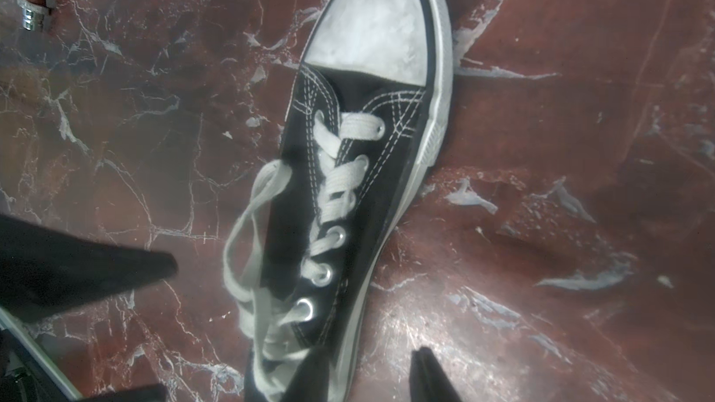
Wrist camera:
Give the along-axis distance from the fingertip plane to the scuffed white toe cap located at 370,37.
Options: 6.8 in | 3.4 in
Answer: 3.4 in
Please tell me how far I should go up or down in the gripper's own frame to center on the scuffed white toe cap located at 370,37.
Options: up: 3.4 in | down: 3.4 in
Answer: up: 3.4 in
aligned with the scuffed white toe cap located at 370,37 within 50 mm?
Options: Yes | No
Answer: No
